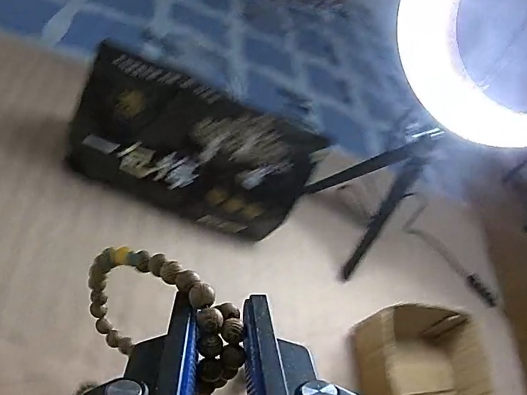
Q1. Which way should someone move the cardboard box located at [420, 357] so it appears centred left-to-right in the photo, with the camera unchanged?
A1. Left

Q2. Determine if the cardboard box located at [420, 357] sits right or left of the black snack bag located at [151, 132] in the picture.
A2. Right

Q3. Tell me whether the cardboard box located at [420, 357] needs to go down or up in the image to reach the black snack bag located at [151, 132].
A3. Up

